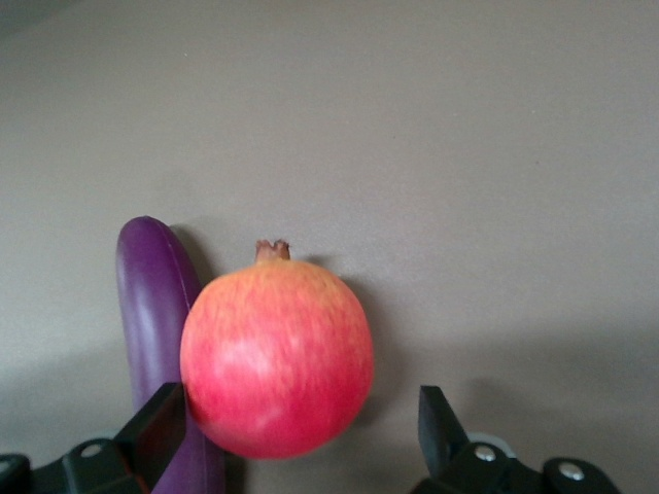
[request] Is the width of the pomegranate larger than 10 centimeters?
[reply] no
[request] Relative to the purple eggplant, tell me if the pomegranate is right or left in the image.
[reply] right
